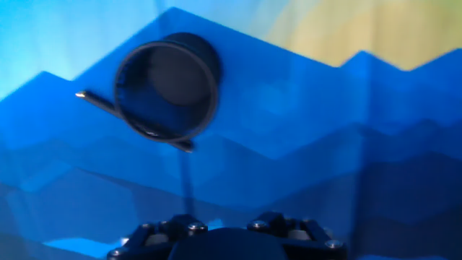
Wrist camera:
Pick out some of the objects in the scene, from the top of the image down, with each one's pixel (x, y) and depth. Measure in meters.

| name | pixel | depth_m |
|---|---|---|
| black cup | [166, 89] | 0.368 |
| black pen | [186, 146] | 0.396 |

